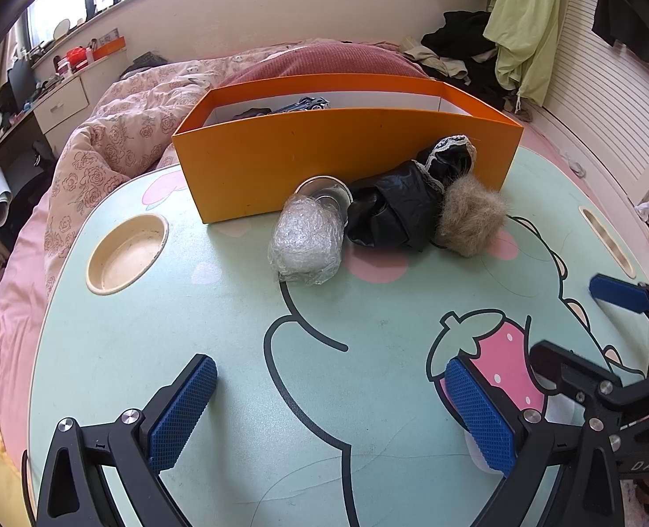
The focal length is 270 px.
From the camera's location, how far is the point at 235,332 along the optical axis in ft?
0.403

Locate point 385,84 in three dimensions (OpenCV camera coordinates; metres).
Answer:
(0.059, -0.179, 0.222)

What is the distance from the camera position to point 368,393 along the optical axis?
10.4cm

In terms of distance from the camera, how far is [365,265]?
0.486 ft

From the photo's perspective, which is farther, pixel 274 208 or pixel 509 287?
pixel 274 208

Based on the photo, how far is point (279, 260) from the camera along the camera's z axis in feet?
0.421

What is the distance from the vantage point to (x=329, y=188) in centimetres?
15.4

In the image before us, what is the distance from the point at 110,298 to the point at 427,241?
0.200 meters

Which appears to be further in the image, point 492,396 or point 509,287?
point 509,287

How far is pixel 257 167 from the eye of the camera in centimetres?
14.6

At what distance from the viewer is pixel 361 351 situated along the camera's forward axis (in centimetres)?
11.6

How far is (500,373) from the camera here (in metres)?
0.104

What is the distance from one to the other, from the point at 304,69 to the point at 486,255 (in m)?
0.249

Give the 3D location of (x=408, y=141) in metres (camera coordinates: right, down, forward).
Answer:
(0.050, -0.074, 0.147)

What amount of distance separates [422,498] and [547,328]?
0.118 meters

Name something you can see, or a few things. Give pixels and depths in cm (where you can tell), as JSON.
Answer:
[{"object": "orange box", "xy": [344, 160], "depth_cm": 15.3}, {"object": "brown fur ball", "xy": [470, 218], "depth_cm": 12.4}, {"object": "mint cartoon table", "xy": [154, 338], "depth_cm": 12.0}, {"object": "round shiny lid", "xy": [324, 190], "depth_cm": 15.3}, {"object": "clear plastic wad", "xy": [307, 240]}, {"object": "pink quilt", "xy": [123, 129], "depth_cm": 33.1}]

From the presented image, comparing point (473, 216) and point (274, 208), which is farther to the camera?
point (274, 208)

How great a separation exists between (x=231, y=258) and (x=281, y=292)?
0.131 feet
